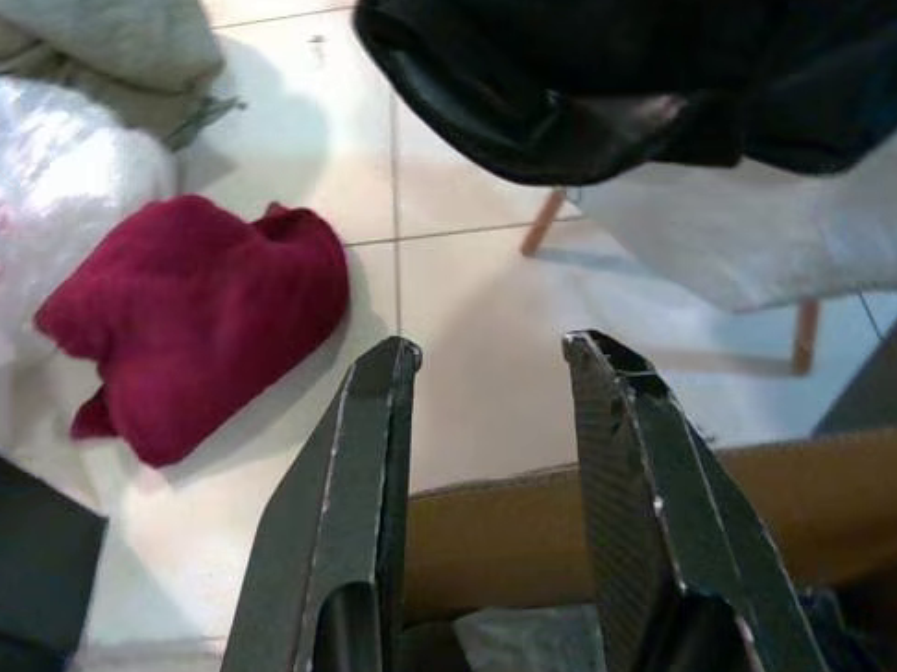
Can I get the width of the red cloth? Report lengths in cm.
34
Estimate depth: the red cloth. Report lengths in cm.
84
